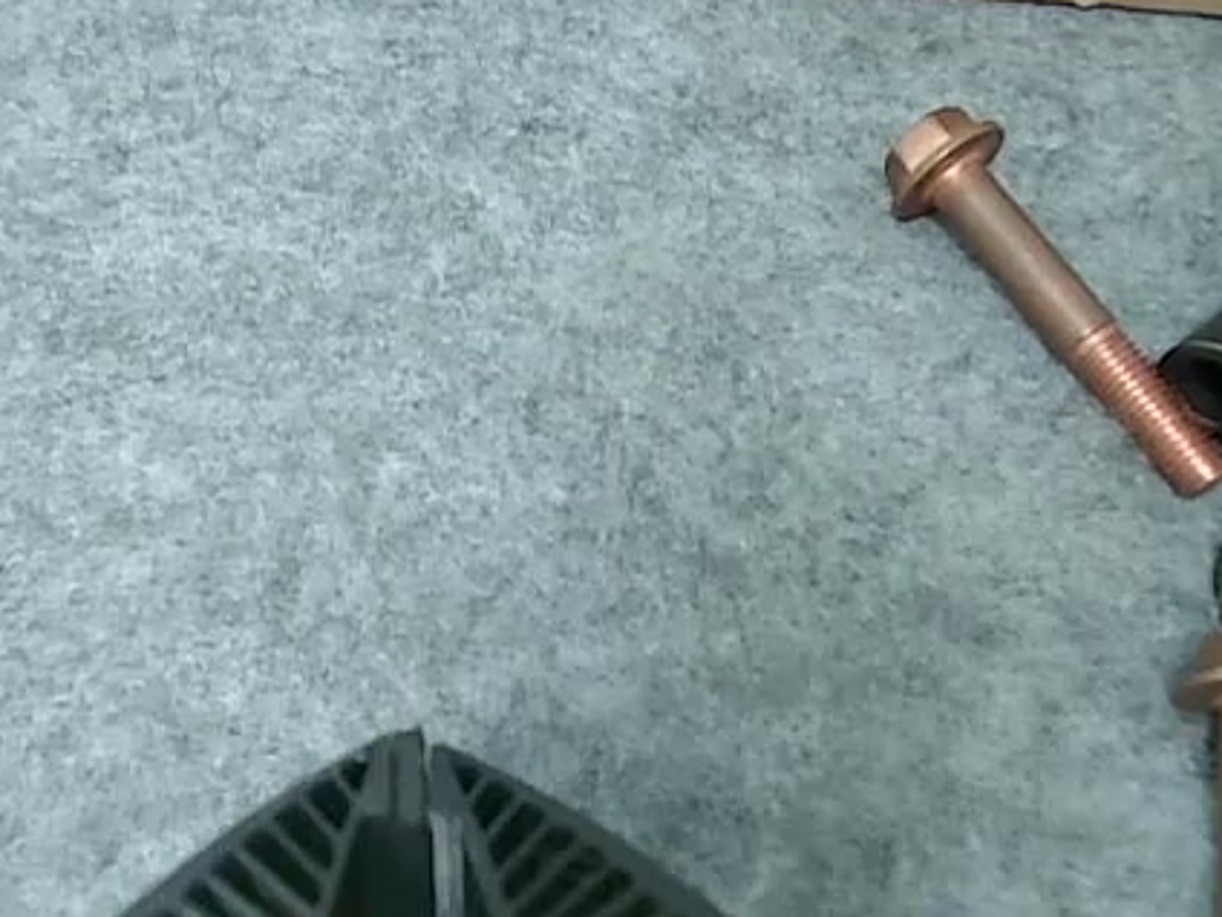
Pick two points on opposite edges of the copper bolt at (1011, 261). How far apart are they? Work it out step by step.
Actual span: about 6.4 cm
Endpoints: (917, 125), (1138, 446)
Span in the image = sqrt((1138 - 917)^2 + (446 - 125)^2) = 390 px
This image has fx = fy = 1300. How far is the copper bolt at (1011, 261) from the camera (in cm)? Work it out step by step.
Distance from the camera = focal length * actual span / span in the image = 1300 * 6.4 / 390 = 21.3 cm
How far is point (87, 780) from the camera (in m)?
0.171
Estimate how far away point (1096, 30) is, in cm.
25.2
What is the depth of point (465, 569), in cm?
18.9
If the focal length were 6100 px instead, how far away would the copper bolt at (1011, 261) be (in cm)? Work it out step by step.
Distance from the camera = focal length * actual span / span in the image = 6100 * 6.4 / 390 = 100.1 cm
